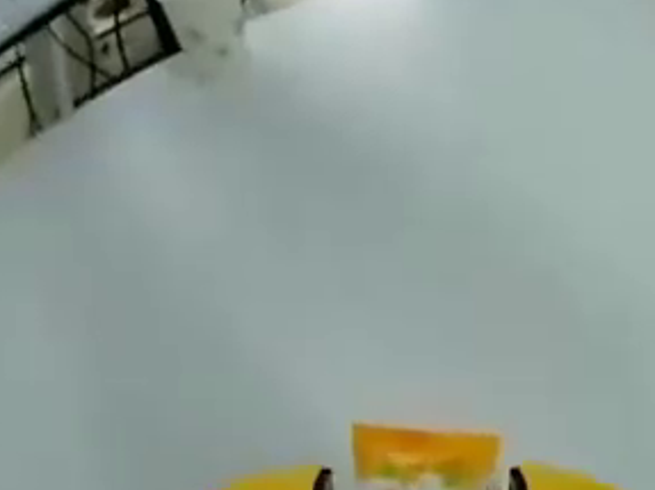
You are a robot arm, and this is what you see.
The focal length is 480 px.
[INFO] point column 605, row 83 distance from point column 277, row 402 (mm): 301
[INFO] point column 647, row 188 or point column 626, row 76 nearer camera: point column 647, row 188
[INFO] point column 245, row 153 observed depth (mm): 304
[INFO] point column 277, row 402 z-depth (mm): 186
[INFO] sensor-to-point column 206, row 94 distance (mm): 377
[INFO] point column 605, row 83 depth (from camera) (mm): 291
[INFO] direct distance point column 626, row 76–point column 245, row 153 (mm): 280
